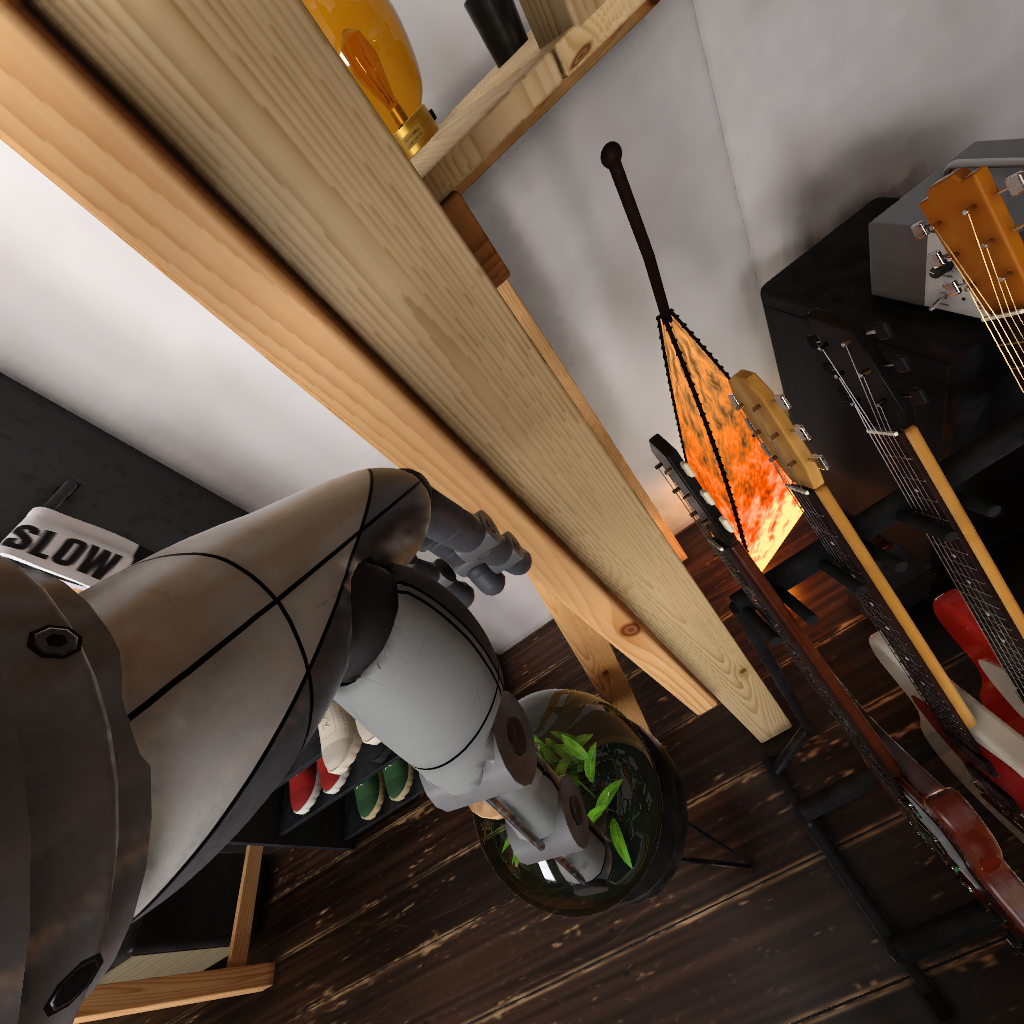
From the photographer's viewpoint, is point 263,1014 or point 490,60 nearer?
point 490,60

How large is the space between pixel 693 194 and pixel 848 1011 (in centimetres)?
163.0

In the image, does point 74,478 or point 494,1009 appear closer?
point 74,478

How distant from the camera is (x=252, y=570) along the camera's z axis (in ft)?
0.213

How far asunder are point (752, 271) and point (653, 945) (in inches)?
63.96

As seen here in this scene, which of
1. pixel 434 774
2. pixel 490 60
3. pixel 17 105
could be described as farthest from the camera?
pixel 490 60

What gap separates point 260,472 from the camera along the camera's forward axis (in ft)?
3.295

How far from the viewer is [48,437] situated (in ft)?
2.491

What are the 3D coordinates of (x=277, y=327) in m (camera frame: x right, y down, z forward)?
(-0.133, -0.105, 0.242)

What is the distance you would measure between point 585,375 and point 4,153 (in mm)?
1048

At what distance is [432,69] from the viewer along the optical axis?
68.4 centimetres

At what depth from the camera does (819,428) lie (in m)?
1.070

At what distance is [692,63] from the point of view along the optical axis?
0.768m

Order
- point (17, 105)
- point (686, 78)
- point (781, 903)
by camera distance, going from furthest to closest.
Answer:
point (781, 903) → point (686, 78) → point (17, 105)

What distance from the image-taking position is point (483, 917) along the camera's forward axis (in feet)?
4.063

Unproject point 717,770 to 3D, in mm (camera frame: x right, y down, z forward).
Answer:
(537, 676, 1113)

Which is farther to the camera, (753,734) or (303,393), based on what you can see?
(753,734)

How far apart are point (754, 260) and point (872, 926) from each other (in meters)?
1.434

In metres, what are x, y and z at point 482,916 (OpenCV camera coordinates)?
(-0.086, 1.179, 1.241)

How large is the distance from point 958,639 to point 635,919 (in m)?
0.962

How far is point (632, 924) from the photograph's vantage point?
1043mm

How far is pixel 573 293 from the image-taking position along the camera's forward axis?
0.953 metres

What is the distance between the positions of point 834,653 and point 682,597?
854 mm
